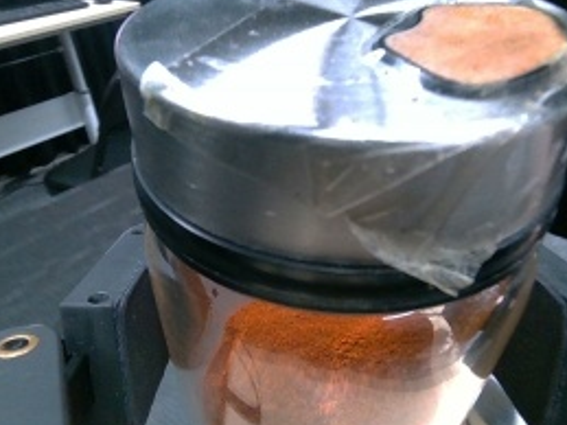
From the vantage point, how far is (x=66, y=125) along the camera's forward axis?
6.604 ft

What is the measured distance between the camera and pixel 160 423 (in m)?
0.38

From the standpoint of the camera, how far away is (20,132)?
190.2 centimetres

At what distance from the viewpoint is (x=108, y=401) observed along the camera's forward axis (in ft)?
0.24

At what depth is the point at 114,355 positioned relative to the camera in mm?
72

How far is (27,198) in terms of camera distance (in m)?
2.03

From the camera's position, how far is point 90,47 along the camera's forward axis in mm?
2033

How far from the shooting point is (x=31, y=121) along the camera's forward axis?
1912mm

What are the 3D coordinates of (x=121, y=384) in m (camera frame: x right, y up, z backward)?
(-0.025, -0.027, -0.073)

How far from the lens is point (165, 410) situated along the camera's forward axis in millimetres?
392
